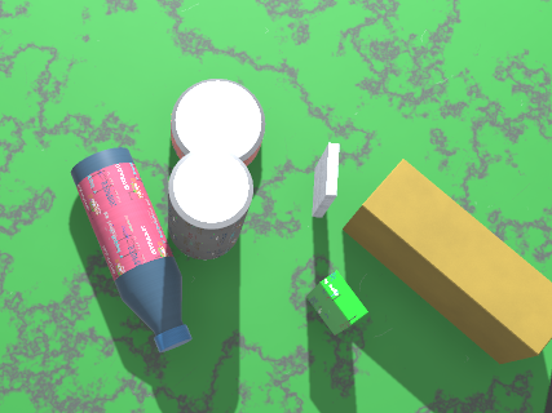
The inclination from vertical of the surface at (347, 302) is 89°.
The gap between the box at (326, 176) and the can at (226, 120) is 0.054 m.
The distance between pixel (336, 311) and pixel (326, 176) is 0.115 m.
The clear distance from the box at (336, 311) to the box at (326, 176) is 0.063 m.
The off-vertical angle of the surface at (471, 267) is 90°.
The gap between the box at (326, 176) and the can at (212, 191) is 0.066 m.
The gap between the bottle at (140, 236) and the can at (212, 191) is 0.006 m.
